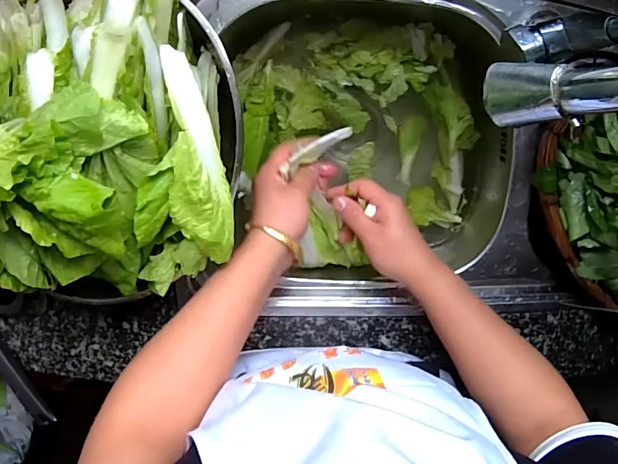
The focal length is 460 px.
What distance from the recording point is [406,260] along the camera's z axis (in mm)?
427

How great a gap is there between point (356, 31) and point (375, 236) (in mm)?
247

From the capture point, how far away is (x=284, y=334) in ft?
1.661

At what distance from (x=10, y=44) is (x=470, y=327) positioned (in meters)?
0.477

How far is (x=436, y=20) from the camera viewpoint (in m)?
0.493

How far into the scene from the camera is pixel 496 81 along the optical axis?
0.580ft

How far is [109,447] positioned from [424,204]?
457mm

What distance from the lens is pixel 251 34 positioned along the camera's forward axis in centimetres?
50.5

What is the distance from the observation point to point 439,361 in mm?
514

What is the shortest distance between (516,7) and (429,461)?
1.381 ft

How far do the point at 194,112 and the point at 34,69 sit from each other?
0.142 m

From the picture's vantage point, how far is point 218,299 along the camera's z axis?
392 millimetres

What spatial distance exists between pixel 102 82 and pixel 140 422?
25.9 cm

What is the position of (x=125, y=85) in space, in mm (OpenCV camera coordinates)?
(-142, -114, 325)

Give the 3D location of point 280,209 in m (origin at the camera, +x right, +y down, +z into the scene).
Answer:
(-0.027, -0.021, 0.425)

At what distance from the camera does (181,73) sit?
33.9cm

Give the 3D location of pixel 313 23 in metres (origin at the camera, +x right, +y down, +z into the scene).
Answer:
(0.005, -0.243, 0.498)

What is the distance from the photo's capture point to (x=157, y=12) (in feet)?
1.047
